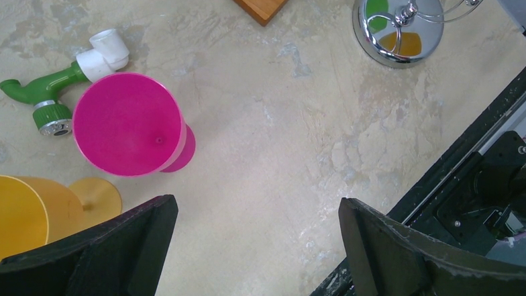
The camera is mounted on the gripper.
Question: If pixel rows were numbered from the bottom of the photo upward, which of the green fitting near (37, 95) or the yellow cup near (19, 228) would sit on a higher-numbered row?
Answer: The green fitting.

Question: With the gripper at the image centre, which of its sides is less likely to bump the yellow cup, left or right?
Answer: Right.

Question: If this photo were rotated 180 degrees, which would then sit nearer the bottom edge, the green fitting or the yellow cup?
Answer: The green fitting.

